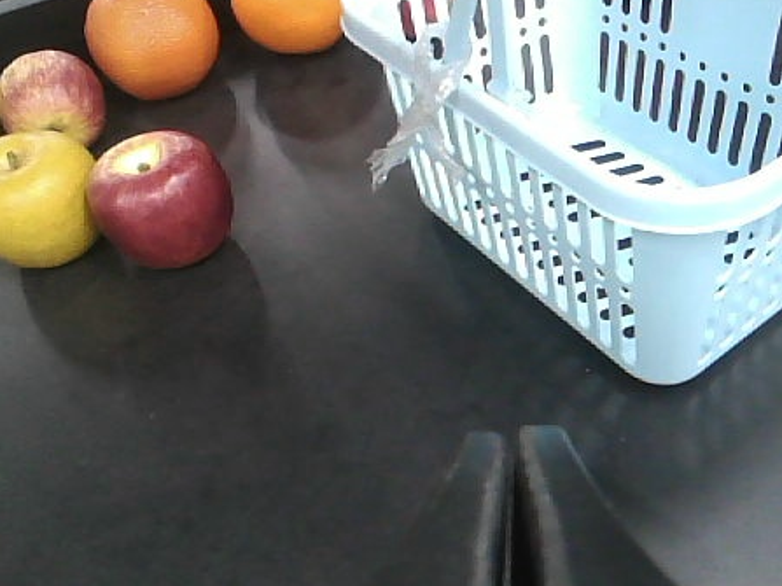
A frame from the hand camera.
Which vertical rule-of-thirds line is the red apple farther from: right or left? Right
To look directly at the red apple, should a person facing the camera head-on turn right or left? Right
